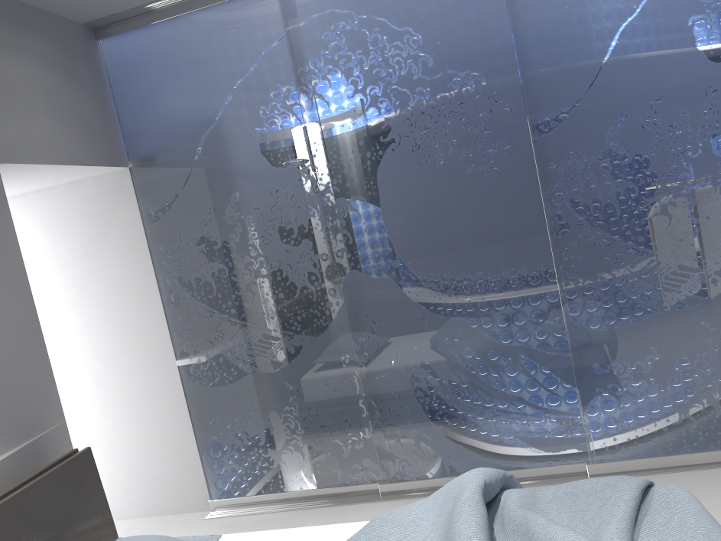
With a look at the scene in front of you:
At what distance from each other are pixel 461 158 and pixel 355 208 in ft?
1.89

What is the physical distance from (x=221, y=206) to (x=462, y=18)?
1532 millimetres

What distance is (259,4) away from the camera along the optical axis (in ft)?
11.2

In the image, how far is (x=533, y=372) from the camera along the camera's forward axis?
10.9 feet

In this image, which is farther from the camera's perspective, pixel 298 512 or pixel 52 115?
pixel 298 512

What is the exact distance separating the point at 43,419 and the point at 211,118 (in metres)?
1.68

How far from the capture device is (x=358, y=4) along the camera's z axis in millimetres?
3275

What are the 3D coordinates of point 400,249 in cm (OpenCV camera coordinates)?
(20, -11, 339)

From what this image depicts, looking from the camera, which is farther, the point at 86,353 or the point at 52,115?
the point at 86,353

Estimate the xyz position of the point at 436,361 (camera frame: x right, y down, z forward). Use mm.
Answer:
(384, 461, 3428)

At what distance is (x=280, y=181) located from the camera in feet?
11.5

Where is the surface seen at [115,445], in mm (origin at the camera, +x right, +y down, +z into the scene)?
(-1440, 1031, 3987)

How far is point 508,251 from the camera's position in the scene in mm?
3272

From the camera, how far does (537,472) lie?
3.38 m

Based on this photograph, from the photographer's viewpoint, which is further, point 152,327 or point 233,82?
point 152,327

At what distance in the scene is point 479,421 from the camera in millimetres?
3419

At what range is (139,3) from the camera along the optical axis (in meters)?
3.43

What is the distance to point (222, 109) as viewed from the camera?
11.6ft

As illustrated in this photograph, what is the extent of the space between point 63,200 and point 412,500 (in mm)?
2533

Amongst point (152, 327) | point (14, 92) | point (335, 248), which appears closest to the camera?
point (14, 92)

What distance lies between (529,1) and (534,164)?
73cm

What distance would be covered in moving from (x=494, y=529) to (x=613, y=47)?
214 centimetres

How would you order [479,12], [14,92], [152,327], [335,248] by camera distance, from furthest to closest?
[152,327] → [335,248] → [479,12] → [14,92]
